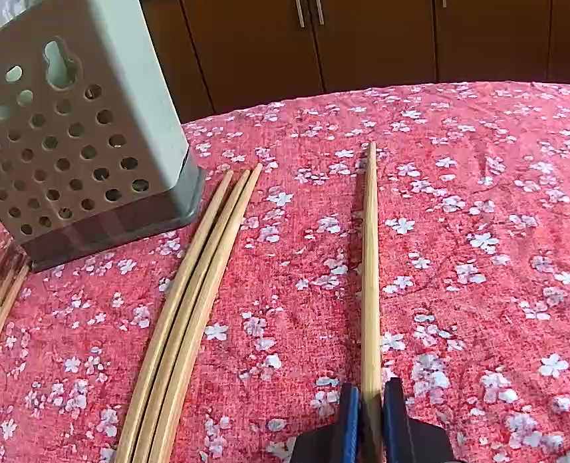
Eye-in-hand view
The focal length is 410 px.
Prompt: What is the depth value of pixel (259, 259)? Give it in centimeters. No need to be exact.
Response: approx. 19 cm

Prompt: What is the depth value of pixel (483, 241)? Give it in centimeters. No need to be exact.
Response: approx. 16 cm

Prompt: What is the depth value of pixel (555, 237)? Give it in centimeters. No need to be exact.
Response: approx. 15 cm

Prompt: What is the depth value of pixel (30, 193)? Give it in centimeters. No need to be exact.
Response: approx. 21 cm

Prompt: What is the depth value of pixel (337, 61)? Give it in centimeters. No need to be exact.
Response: approx. 125 cm

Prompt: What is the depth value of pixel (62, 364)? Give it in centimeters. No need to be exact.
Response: approx. 17 cm

